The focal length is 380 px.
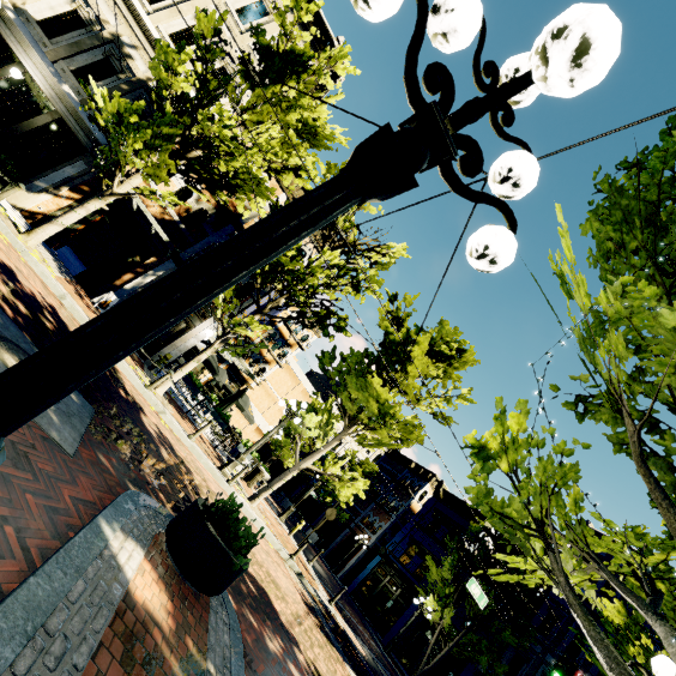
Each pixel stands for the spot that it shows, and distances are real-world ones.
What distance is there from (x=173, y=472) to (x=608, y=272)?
26.3 ft

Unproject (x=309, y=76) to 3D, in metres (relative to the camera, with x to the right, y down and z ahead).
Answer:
(-0.79, -7.40, 10.75)

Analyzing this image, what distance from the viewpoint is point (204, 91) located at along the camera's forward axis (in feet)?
39.4

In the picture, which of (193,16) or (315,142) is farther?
(193,16)

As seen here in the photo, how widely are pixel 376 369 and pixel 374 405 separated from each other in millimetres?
1638

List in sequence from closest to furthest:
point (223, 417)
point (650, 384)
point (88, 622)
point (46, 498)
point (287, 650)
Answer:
point (88, 622) < point (46, 498) < point (650, 384) < point (287, 650) < point (223, 417)

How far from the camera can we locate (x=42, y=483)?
3393 mm

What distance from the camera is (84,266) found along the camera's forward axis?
21.5 m

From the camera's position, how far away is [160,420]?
10521 millimetres

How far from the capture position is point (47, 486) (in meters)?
3.44

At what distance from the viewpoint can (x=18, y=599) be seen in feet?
6.89

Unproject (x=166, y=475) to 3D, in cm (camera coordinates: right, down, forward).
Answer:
(-320, 256, 718)

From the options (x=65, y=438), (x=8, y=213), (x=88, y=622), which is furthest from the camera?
(x=8, y=213)

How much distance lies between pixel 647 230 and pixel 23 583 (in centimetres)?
542

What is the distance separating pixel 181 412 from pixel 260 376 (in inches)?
766

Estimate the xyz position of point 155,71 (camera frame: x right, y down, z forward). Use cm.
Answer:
(-493, -720, 1027)

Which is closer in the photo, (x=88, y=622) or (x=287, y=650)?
(x=88, y=622)

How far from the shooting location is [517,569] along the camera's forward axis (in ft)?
67.7

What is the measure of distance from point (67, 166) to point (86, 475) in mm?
13296

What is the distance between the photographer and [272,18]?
1590 cm

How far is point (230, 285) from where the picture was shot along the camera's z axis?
55.1 inches

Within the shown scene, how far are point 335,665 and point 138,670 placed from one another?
8.05m

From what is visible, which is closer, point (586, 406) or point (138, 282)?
point (586, 406)
